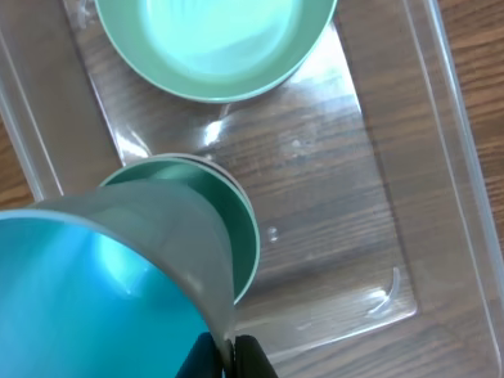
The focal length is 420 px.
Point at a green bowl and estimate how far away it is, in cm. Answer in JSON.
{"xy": [216, 30], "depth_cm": 24.6}
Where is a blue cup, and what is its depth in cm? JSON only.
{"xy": [18, 350], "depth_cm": 11.7}
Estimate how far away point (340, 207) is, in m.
0.28
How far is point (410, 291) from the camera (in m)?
0.29
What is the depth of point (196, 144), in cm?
27.6
